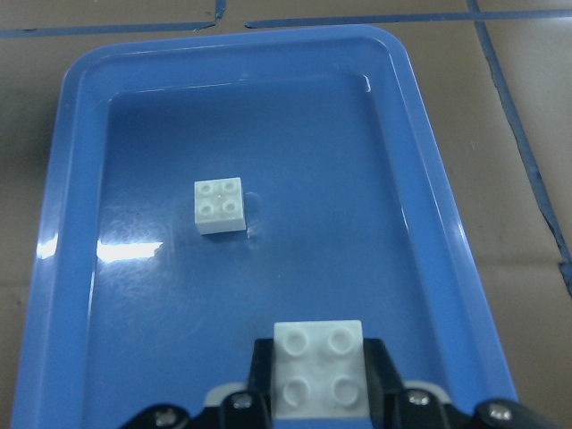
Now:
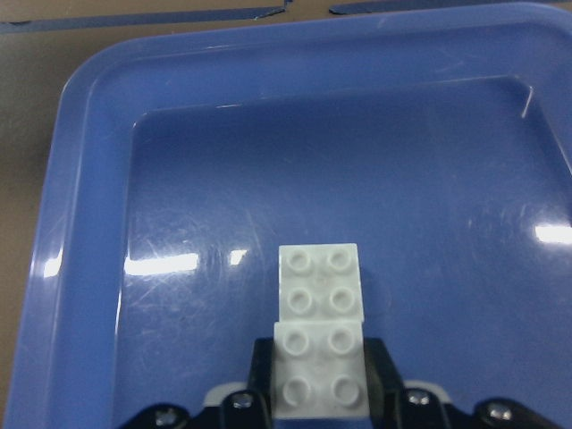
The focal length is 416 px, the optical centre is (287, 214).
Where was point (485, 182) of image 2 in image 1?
[328, 137]
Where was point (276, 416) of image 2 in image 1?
moved
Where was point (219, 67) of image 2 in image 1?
[164, 64]
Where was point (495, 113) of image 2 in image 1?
[342, 96]
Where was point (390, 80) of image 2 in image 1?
[277, 74]
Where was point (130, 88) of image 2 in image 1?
[107, 77]
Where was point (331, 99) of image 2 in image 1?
[239, 85]
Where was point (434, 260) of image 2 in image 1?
[291, 181]
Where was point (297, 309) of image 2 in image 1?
[201, 201]
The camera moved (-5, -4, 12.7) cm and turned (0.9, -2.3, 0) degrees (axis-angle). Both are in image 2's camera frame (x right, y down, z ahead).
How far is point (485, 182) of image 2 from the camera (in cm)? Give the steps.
In image 1: (328, 137)
Lens distortion: small
Without the rotation = (328, 137) rotated by (-0.9, 2.3, 0) degrees = (345, 143)
Shift in x = 345 - 485 = -140 px
Pixels from centre = 345 - 287 = 58 px
Depth = (focal length * move right - pixels from centre * move ahead) / shift = (416 * (-5) - 58 * 12.7) / (-140) = (-2080 - 736.6) / (-140) = -2816.6 / (-140) = 20.1 cm
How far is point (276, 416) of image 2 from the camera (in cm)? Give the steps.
In image 1: it moved, so can't triangulate
Depth by eye: about 14.1 cm
